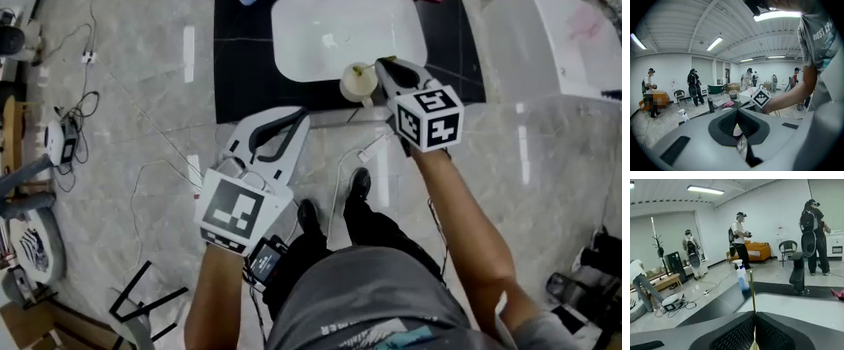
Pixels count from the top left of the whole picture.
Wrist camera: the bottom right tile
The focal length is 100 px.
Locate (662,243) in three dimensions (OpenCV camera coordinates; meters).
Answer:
(-2.517, -0.670, 3.131)

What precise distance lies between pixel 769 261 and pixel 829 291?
2990 mm

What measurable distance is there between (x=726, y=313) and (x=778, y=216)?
3.281m

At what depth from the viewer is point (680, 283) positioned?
2.858m

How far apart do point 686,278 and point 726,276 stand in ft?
4.749

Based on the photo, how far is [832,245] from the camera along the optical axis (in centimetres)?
188.3

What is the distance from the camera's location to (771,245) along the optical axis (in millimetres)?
3336

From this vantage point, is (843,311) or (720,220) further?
(720,220)

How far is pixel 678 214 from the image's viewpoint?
336.3 cm

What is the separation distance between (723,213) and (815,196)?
3.429 metres

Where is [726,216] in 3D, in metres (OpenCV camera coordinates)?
(-0.446, -1.940, 4.002)

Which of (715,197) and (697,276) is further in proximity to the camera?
(715,197)

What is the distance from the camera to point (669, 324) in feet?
4.737

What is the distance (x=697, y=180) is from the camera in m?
2.208

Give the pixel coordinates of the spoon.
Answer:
[752,287]

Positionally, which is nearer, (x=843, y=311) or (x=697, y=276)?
(x=843, y=311)

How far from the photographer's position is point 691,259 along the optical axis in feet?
10.295

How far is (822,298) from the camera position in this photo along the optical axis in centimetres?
30.9
